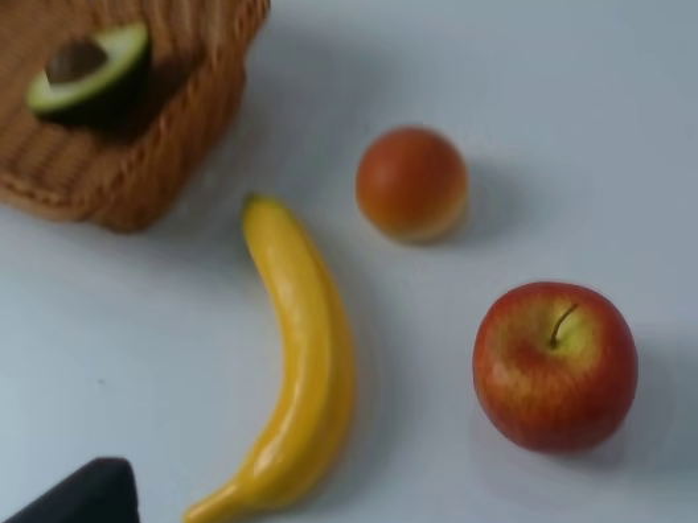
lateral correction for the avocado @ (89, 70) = Left 20 cm.
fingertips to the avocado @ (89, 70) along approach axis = 39 cm.
